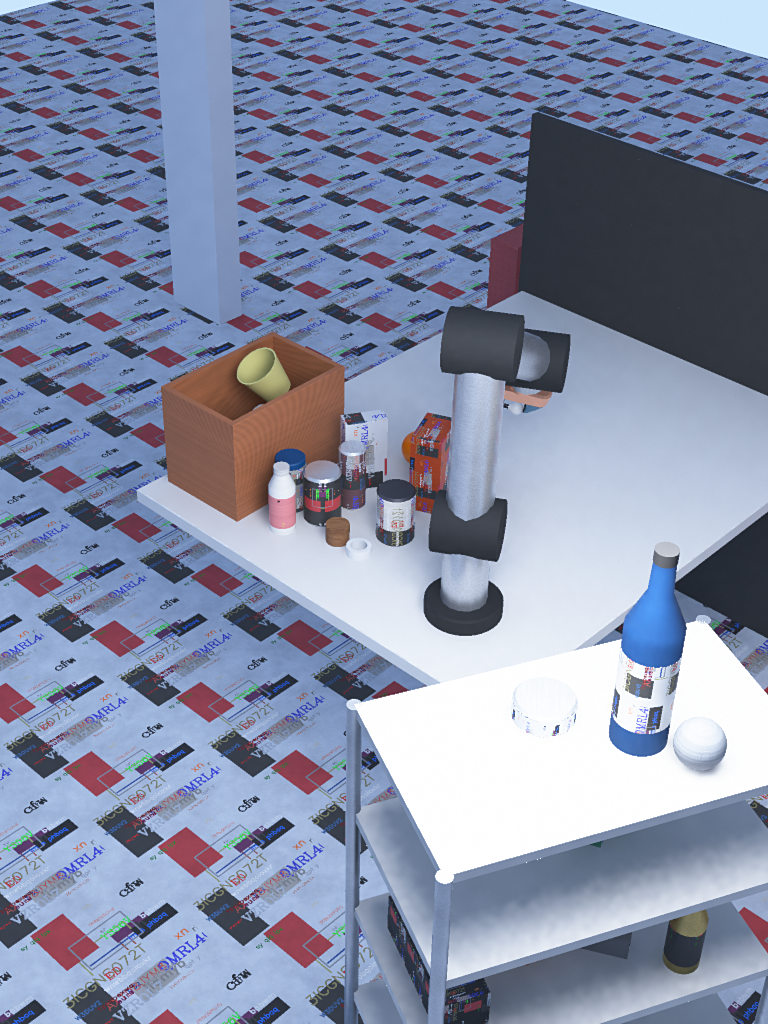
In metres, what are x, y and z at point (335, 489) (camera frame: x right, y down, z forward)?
(-0.092, -0.043, 2.915)

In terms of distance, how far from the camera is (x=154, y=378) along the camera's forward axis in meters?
4.61

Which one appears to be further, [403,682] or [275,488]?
[403,682]

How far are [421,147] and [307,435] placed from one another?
10.975 feet

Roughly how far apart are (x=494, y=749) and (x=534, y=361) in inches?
35.47

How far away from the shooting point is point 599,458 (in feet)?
10.40

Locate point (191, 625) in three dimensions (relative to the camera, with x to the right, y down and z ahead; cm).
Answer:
(-46.1, 27.2, 368.5)

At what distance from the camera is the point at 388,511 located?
2863 mm

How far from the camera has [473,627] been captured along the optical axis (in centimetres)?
268.9

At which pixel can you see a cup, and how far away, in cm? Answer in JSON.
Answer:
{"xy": [263, 374], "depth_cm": 306.7}

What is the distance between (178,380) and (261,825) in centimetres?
93.3

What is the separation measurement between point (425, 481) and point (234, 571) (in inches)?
40.44

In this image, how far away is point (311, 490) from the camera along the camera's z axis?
291.0 cm

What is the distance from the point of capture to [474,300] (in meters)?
5.06

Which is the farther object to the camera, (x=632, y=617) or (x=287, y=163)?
(x=287, y=163)

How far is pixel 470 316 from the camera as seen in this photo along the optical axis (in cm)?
243.6

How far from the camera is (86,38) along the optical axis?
278.02 inches

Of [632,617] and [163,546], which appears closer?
[632,617]

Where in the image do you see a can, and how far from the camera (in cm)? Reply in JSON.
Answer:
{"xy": [322, 492], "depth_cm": 290.6}
